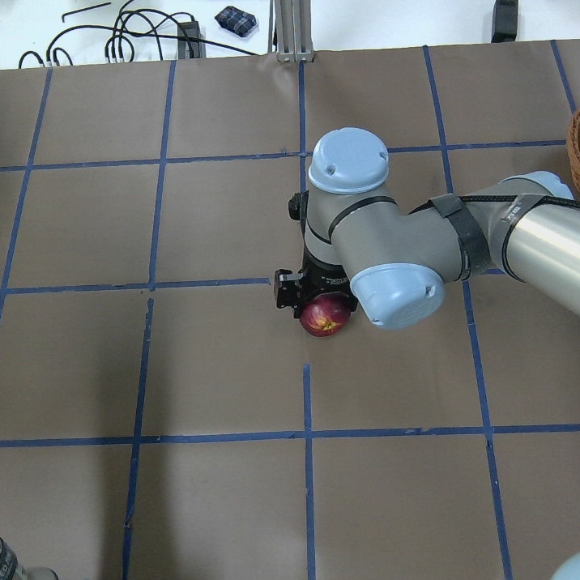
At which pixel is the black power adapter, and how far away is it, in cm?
(505, 12), 117.1 cm
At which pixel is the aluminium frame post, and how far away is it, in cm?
(290, 29), 99.9 cm
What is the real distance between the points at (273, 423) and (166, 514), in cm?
18.4
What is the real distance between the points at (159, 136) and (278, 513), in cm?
66.7
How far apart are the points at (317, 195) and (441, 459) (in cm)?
41.8
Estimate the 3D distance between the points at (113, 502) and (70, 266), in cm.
37.7
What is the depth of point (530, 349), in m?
0.82
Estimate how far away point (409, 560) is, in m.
0.71
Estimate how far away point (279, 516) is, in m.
0.74
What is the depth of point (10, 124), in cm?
104.6
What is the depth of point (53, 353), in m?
0.86
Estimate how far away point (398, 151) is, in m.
0.98
